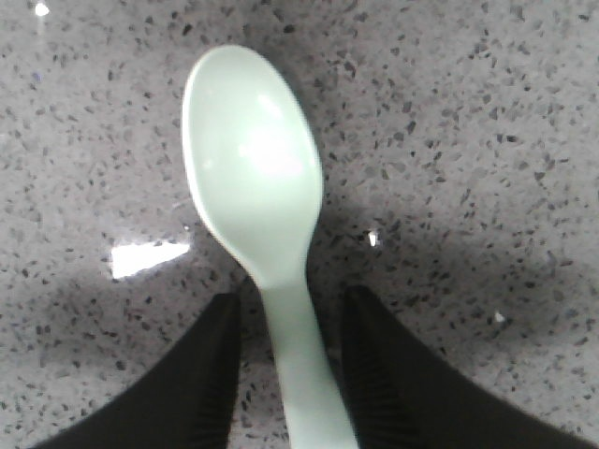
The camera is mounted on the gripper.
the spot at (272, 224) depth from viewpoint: 12 cm.
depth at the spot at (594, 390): 14 cm.
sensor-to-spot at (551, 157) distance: 13 cm.
